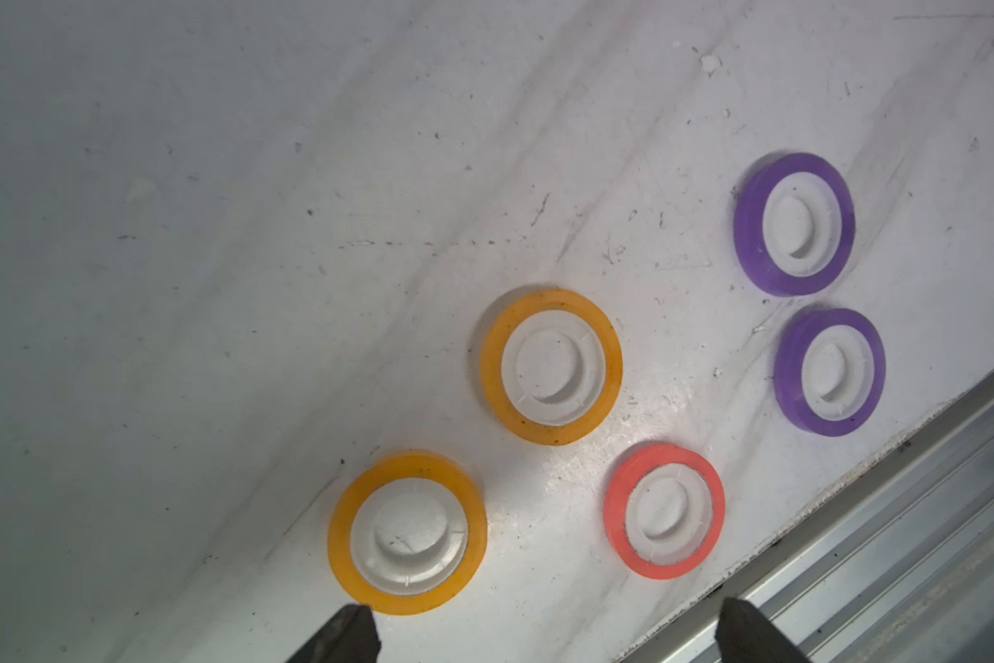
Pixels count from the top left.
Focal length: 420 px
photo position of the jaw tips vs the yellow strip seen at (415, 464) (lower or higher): Lower.
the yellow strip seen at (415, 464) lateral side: Left.
